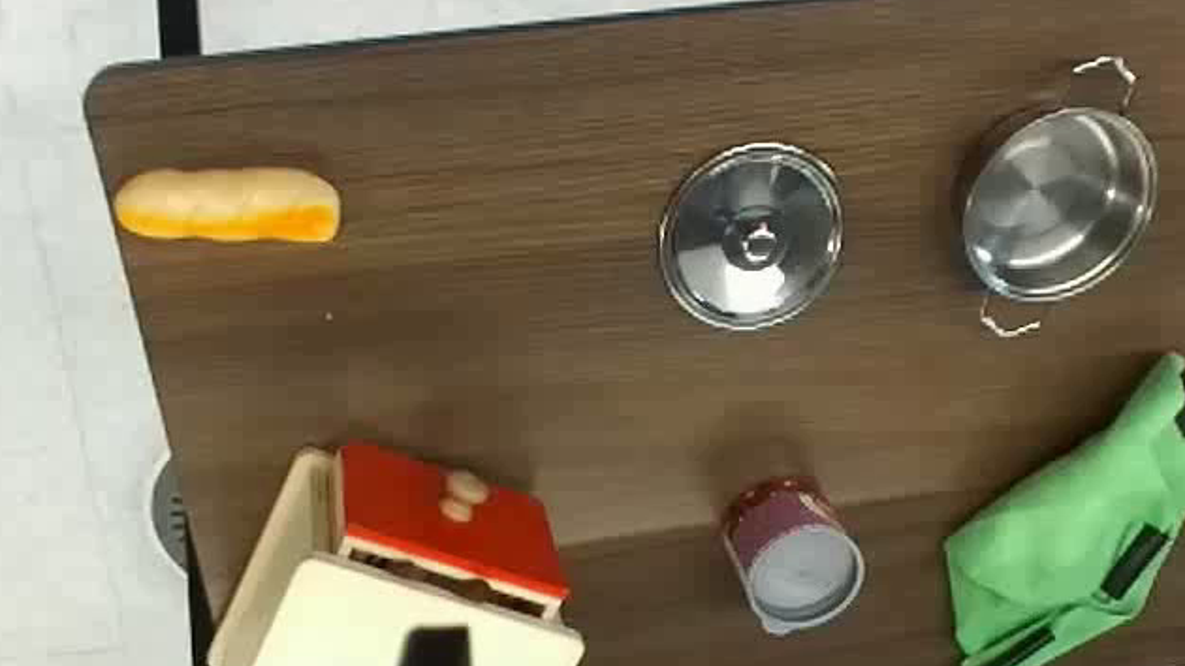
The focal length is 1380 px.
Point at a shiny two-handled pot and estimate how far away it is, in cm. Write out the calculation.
Position in the image: (1052, 204)
Opposite edges: (969, 262), (1142, 132)
Apparent size = sqrt((1142 - 969)^2 + (262 - 132)^2) = 216 px
Actual size: about 10.6 cm
Distance = focal length * actual size / apparent size = 1380 * 10.6 / 216 = 67.7 cm
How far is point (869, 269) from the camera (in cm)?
73.3
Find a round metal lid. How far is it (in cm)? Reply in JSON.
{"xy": [755, 230], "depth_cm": 70.3}
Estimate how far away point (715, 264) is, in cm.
70.8
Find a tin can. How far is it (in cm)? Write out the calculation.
Position in the image: (787, 535)
Opposite edges: (757, 484), (826, 624)
Apparent size = sqrt((826 - 757)^2 + (624 - 484)^2) = 156 px
Actual size: about 9.0 cm
Distance = focal length * actual size / apparent size = 1380 * 9.0 / 156 = 79.6 cm
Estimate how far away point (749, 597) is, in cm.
77.9
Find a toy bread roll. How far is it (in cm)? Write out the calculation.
Position in the image: (226, 204)
Opposite edges: (113, 205), (341, 205)
Apparent size = 341 - 113 = 228 px
Actual size: about 10.5 cm
Distance = focal length * actual size / apparent size = 1380 * 10.5 / 228 = 63.6 cm
